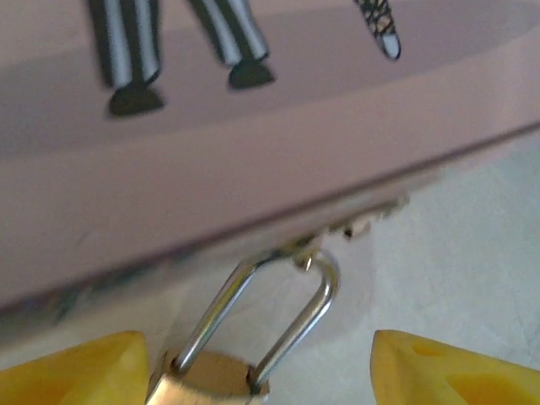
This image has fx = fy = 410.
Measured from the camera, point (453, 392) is 6.5 centimetres away.
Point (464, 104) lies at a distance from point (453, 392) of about 4.5 centimetres.
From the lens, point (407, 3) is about 6.1 centimetres away.
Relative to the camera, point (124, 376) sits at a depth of 7.7 centimetres.
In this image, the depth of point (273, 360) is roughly 10.4 centimetres.
